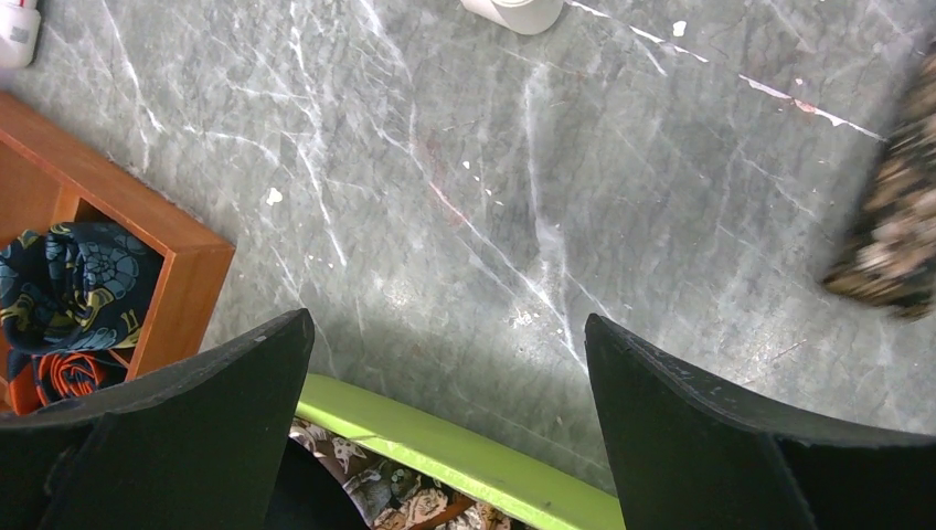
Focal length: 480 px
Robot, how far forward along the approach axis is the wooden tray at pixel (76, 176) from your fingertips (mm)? About 162 mm.
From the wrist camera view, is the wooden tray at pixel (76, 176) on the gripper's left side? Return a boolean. True
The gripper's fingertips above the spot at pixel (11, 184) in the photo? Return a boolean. False.
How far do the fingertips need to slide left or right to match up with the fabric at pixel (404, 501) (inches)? Best guess: 0.9 in to the left.
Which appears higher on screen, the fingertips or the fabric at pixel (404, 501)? The fingertips are higher in the photo.
